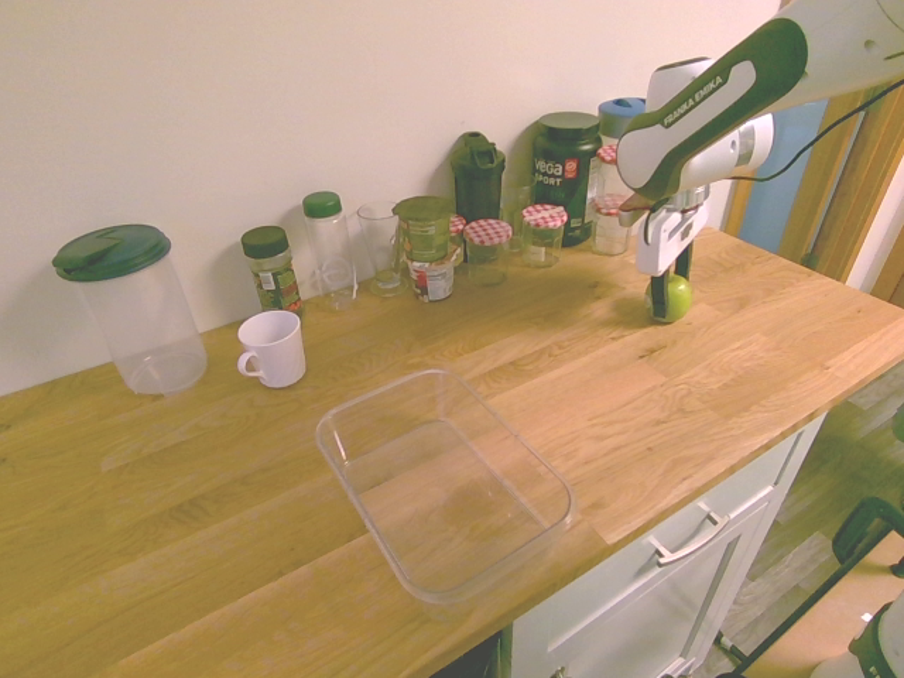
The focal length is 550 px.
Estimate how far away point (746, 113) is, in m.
0.489
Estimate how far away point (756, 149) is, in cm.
61.5
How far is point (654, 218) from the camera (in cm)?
72.6
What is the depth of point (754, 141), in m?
0.610
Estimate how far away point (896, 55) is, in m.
0.411
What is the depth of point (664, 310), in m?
0.826
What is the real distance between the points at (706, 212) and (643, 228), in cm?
19.4
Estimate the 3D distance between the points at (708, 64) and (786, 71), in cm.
23.8
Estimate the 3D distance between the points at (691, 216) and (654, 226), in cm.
11.5
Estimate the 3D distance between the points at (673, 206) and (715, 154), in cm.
14.0
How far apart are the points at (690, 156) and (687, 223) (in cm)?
24.4
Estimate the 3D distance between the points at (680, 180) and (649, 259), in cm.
15.0
